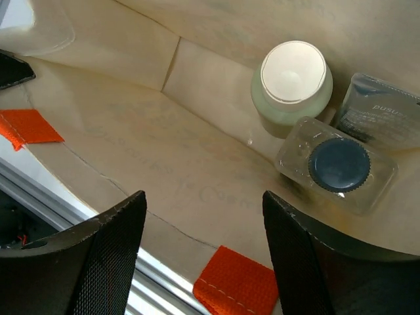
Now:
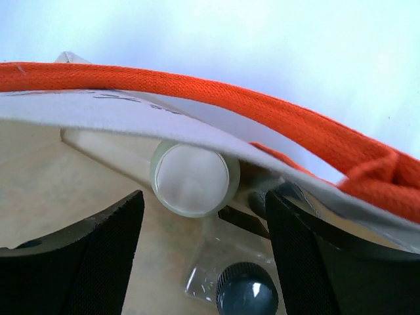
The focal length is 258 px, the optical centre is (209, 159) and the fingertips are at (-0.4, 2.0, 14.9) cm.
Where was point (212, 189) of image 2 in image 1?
[309, 78]
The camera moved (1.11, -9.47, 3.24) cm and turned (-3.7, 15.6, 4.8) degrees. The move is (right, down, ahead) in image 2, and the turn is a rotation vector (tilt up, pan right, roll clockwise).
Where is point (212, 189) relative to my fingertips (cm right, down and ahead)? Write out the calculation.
In image 1: (309, 78)
Lens distortion: small
Corrected for the turn = (309, 78) rotated by (3.7, -15.6, -4.8) degrees = (228, 60)
Disparity in y = 60 - 189 = -129 px
Pixels from centre = 60 - 159 = -99 px
Depth = (focal length × move down - pixels from centre × move ahead) / disparity = (258 × (-9.47) - (-99) × 3.24) / (-129) = (-2443.26 - (-320.76)) / (-129) = -2122.5 / (-129) = 16.5 cm
Right of the camera = (x - centre x) × depth / focal length = (212 - 209) × 16.5 / 258 = 0.2 cm
Down from the camera = (y - centre y) × depth / focal length = (189 - 159) × 16.5 / 258 = 1.9 cm
From the fingertips = (right, down, depth) - fingertips = (0.2, 1.9, 16.5) - (-0.4, 2.0, 14.9) = (0.6, -0.1, 1.6) cm
Between the fingers? maybe
